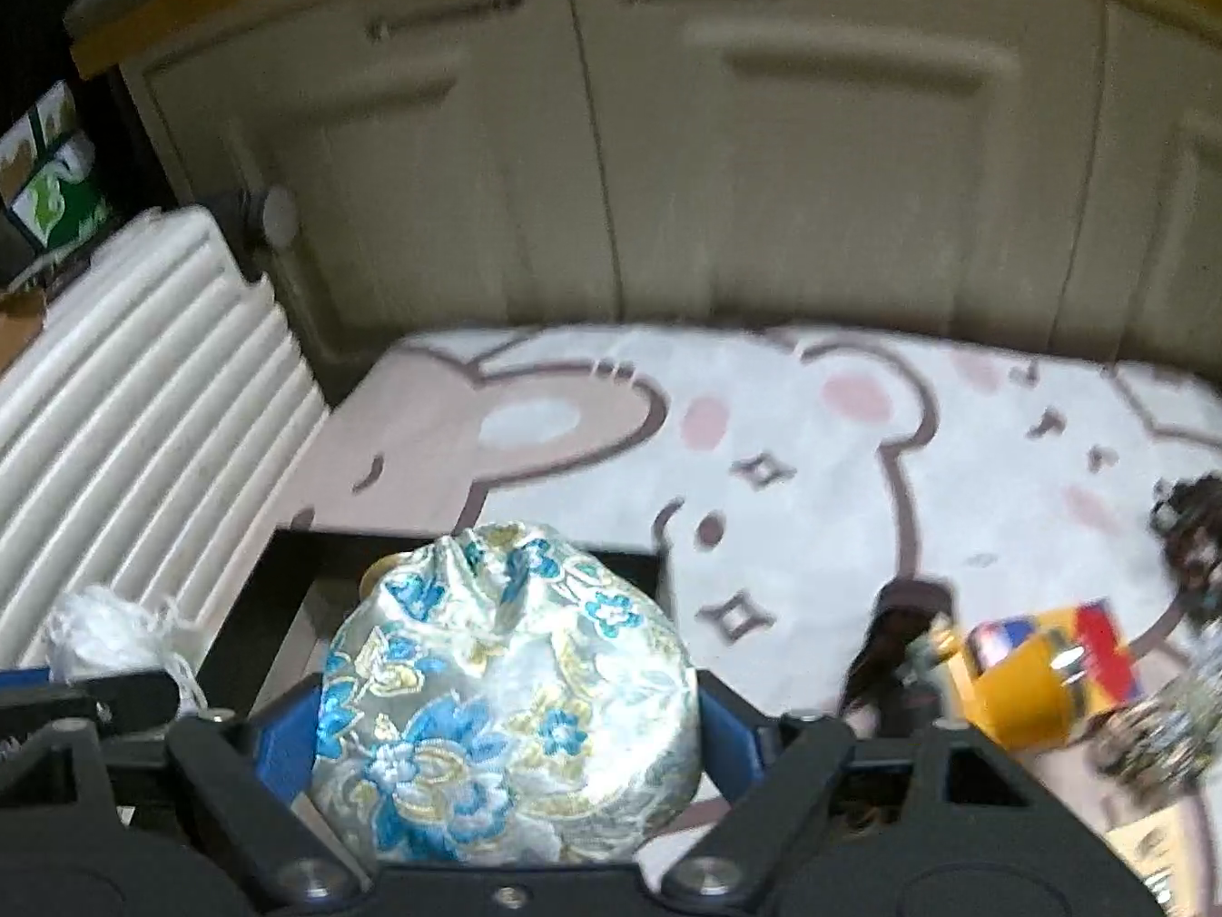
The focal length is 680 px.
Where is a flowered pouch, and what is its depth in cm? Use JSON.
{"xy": [508, 708], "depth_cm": 11.4}
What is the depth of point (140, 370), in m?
0.340
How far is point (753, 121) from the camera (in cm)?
35.9
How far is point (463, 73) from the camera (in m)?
0.382
